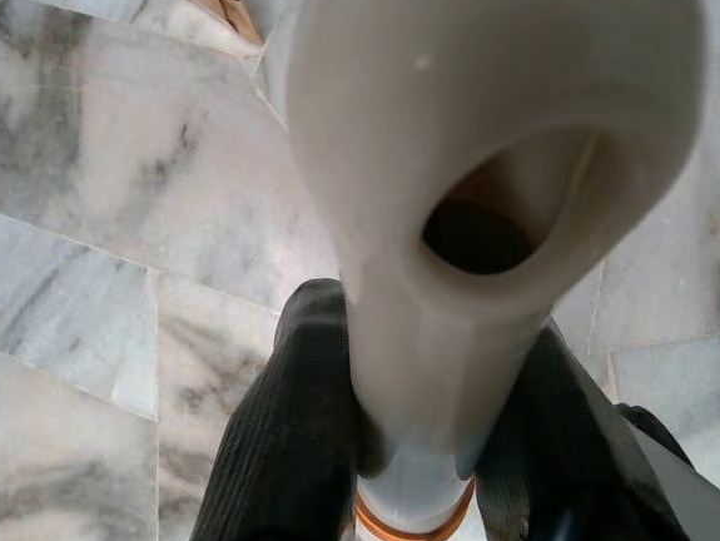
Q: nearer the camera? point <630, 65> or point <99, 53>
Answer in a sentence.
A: Of point <630, 65> and point <99, 53>, the shallower in depth is point <630, 65>.
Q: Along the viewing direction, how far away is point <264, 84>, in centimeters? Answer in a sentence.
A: Measured from the camera, point <264, 84> is 71.0 cm away.
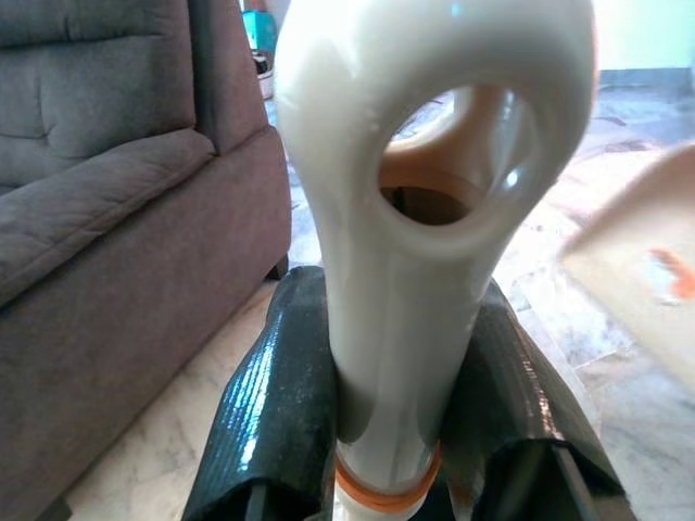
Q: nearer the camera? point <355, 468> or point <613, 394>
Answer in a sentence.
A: Of point <355, 468> and point <613, 394>, the shallower in depth is point <355, 468>.
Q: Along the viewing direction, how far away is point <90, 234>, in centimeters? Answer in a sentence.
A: Measured from the camera, point <90, 234> is 78.9 cm away.
